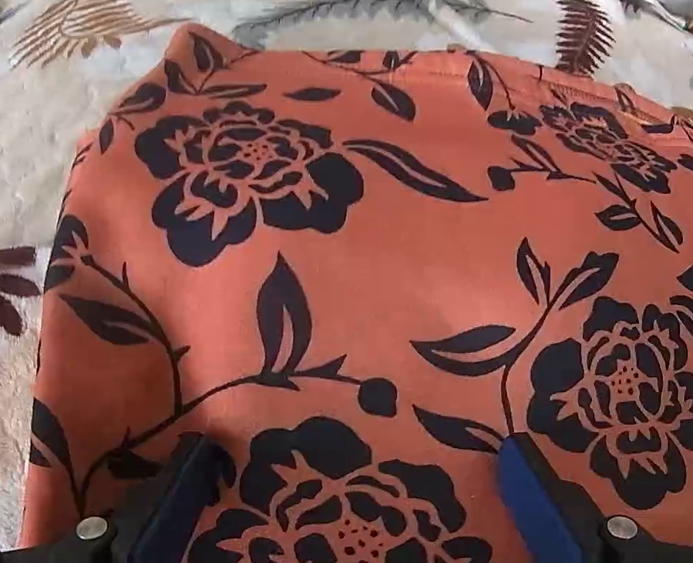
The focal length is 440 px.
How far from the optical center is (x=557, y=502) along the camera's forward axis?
0.07m

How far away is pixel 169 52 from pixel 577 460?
216 mm

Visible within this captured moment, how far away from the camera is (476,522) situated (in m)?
0.10

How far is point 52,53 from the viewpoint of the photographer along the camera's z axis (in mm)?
234

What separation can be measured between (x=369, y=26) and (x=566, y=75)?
4.97 inches

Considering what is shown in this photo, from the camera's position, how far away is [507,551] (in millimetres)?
92

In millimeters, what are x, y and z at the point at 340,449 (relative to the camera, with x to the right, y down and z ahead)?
(-2, 42, 105)

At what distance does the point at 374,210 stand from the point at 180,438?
0.284 ft

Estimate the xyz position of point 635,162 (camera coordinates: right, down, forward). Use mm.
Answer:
(137, -60, 173)

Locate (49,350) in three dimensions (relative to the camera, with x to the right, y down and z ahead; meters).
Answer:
(-0.083, 0.017, 0.101)

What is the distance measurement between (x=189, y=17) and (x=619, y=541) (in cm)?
34.4

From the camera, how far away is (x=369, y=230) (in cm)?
13.0

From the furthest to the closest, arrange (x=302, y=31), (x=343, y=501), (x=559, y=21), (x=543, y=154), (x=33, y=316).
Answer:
(x=559, y=21) → (x=302, y=31) → (x=543, y=154) → (x=33, y=316) → (x=343, y=501)

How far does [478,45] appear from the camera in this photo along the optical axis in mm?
244

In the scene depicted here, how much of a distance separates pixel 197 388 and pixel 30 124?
207 mm

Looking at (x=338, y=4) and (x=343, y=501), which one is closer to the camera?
(x=343, y=501)

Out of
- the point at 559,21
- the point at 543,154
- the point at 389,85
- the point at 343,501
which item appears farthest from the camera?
the point at 559,21

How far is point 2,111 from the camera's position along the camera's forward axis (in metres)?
0.20

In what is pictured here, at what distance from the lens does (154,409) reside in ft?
0.35

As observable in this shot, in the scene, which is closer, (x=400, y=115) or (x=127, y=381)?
(x=127, y=381)

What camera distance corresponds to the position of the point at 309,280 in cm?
12.2

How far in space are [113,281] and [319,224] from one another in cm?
6.3

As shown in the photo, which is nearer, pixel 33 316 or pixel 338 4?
pixel 33 316
